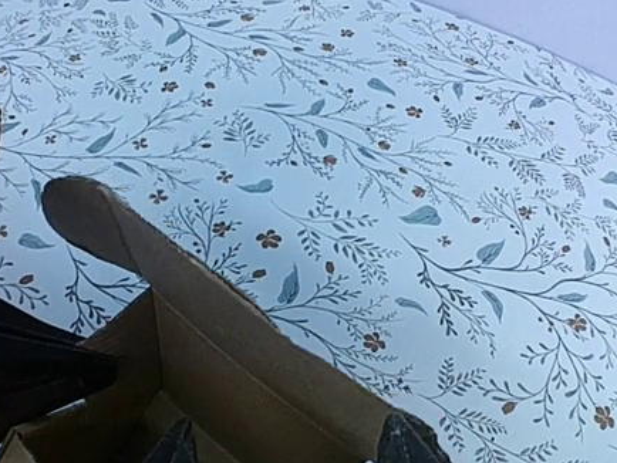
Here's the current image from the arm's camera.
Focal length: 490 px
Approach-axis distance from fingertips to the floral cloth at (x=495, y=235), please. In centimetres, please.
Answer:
24.7 cm
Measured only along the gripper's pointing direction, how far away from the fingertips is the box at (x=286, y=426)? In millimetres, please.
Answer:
52 mm
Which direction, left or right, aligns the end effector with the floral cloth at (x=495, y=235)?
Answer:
right
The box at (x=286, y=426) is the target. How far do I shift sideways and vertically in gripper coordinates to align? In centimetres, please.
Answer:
0.1 cm to the right; 6.5 cm down
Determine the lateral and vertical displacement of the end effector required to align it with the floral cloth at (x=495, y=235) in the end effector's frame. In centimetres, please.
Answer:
17.1 cm to the right; 9.7 cm down
